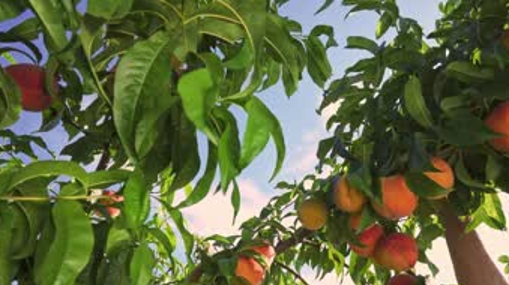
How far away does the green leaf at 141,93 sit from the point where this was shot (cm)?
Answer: Roughly 57 centimetres from the viewpoint.
